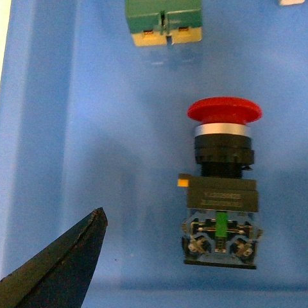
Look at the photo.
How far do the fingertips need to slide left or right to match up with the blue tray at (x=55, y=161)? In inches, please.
3.3 inches left, more or less.
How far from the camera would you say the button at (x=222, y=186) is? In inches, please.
The button at (x=222, y=186) sits about 4.5 inches away.
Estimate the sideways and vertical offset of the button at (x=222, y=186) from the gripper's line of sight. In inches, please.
0.4 inches right and 0.0 inches up to line up with the button at (x=222, y=186).
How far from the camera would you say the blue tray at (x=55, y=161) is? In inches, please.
Maybe 5.9 inches.
